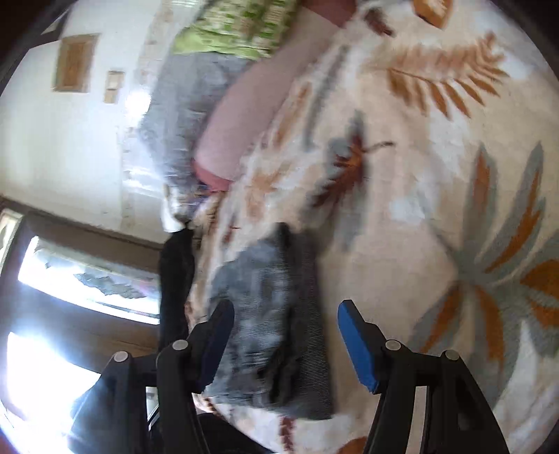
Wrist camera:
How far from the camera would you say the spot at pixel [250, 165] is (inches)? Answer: Approximately 20.4 inches
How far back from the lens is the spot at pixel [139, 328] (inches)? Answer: Approximately 40.9 inches
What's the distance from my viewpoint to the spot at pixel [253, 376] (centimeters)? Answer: Approximately 17.9 centimeters
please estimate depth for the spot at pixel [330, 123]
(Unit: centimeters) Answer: Approximately 24.6 centimeters
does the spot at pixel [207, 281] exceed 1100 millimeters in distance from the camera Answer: No
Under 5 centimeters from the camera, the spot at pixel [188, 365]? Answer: No
